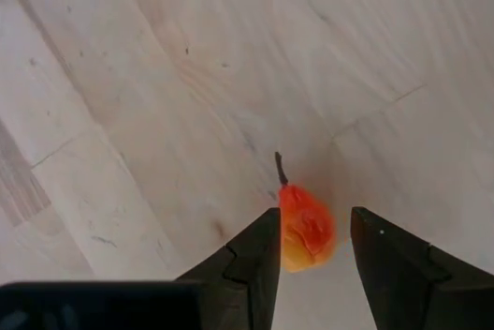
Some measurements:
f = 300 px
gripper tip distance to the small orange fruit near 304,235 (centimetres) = 1
